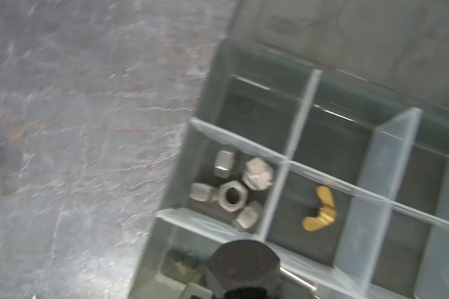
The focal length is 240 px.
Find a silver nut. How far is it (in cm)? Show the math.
Location: (225, 159)
Opposite edges: (220, 177), (227, 150)
Size in pixels = √((227 - 220)² + (177 - 150)²) = 28 px
Real size ≈ 2.2 cm
Distance = focal length × real size / size in pixels = 240 × 2.2 / 28 = 18.9 cm
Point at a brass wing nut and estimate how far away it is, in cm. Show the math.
Location: (315, 223)
Opposite edges: (314, 231), (330, 191)
Size in pixels = √((330 - 314)² + (231 - 191)²) = 43 px
Real size ≈ 3.6 cm
Distance = focal length × real size / size in pixels = 240 × 3.6 / 43 = 20.1 cm
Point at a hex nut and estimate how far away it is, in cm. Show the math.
Location: (248, 217)
Opposite edges: (237, 227), (260, 205)
Size in pixels = √((260 - 237)² + (227 - 205)²) = 32 px
Real size ≈ 2.5 cm
Distance = focal length × real size / size in pixels = 240 × 2.5 / 32 = 18.8 cm
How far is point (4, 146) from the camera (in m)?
0.227
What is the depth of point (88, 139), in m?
0.226
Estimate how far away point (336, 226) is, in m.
0.209
